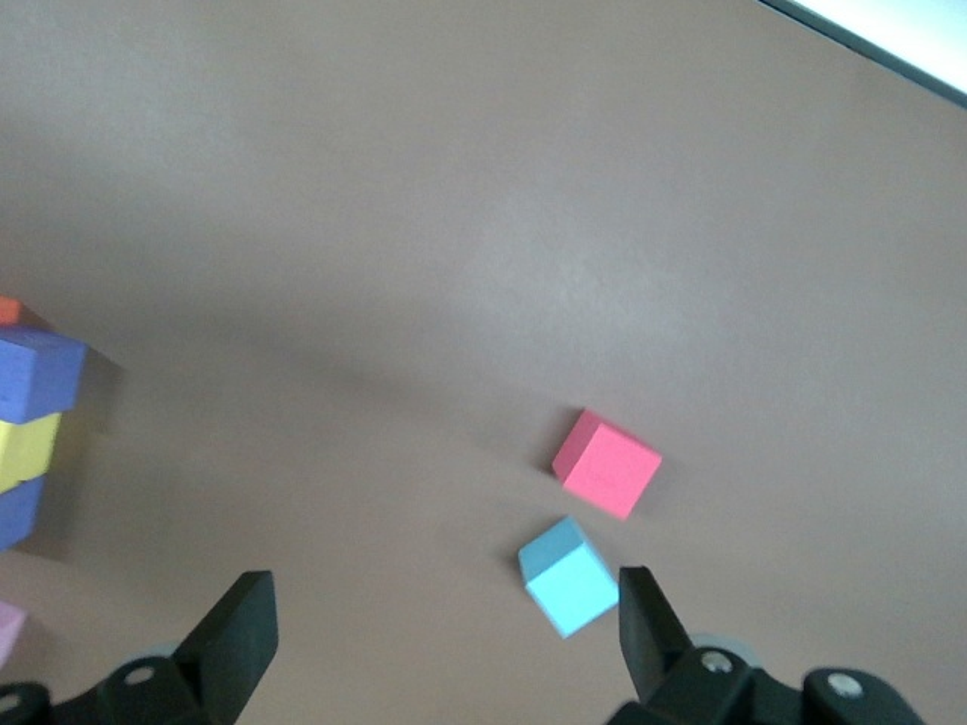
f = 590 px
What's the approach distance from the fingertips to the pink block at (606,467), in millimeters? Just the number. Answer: 292
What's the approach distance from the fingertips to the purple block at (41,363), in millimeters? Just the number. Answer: 290
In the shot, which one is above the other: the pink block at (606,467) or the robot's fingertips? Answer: the pink block at (606,467)
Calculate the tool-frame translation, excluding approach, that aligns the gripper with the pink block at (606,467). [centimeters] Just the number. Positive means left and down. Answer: [-10.8, 5.5]
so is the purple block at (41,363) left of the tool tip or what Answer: yes
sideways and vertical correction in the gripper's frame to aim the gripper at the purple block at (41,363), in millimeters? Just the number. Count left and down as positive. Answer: [330, -28]
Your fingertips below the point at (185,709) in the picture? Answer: no
